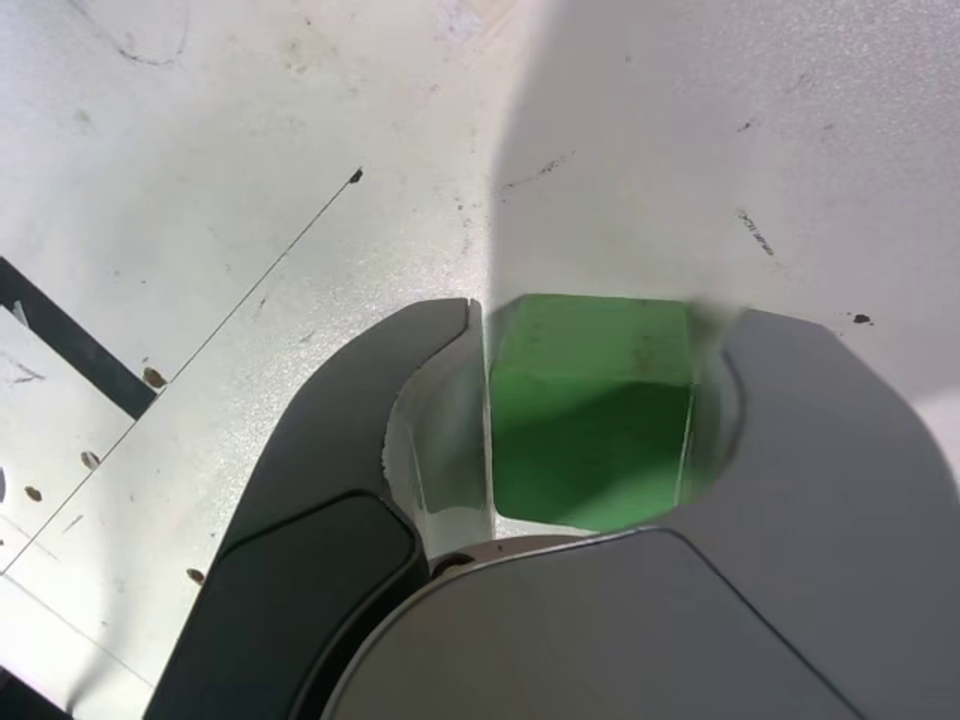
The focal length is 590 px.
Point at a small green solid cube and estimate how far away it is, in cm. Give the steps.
Location: (591, 378)
Edges: (491, 408), (687, 418)
Apparent size = sqrt((687 - 491)^2 + (418 - 408)^2) = 196 px
Real size: about 3.6 cm
Distance = focal length * real size / apparent size = 590 * 3.6 / 196 = 10.8 cm
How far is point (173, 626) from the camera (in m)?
0.282
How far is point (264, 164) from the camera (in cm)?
15.1
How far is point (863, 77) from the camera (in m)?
0.110
